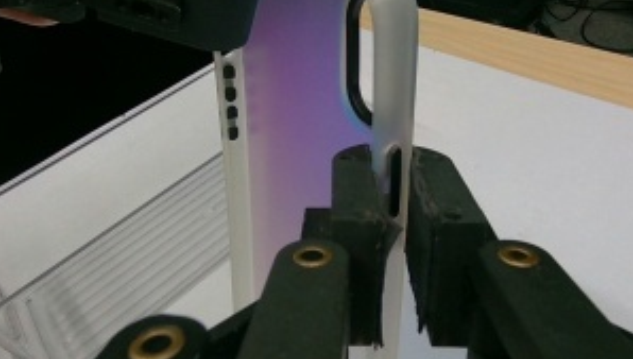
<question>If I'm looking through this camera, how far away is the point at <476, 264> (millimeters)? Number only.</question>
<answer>72</answer>
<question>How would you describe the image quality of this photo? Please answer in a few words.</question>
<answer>Somewhat soft and grainy</answer>
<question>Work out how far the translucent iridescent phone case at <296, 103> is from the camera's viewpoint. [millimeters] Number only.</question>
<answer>134</answer>
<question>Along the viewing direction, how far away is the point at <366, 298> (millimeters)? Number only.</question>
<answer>79</answer>
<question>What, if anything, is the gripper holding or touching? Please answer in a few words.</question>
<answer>The edge of a translucent phone case</answer>
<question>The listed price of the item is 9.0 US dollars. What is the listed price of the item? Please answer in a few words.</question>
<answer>9.0 US dollars</answer>
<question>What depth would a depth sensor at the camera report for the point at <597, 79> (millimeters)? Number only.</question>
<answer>373</answer>
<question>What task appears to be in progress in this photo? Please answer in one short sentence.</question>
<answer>A robot appears to be handling a phone case above a white surface.</answer>
